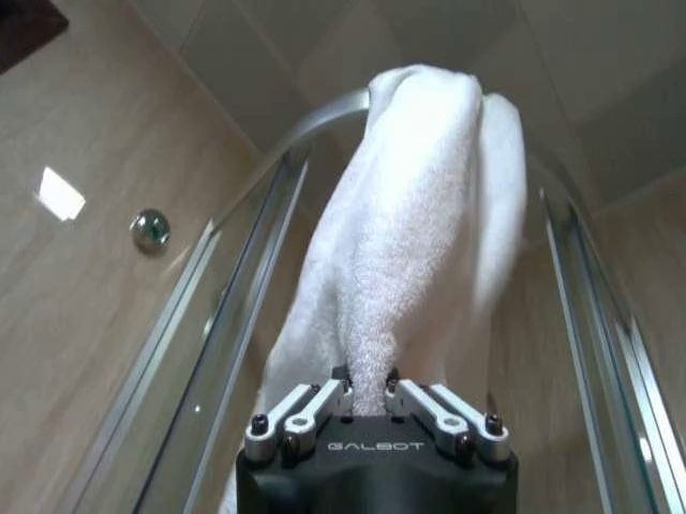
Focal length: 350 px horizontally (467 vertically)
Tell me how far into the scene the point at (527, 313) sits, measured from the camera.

about 46.0 inches

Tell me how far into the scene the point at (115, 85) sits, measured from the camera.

about 40.0 inches

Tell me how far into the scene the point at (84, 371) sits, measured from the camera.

about 30.4 inches

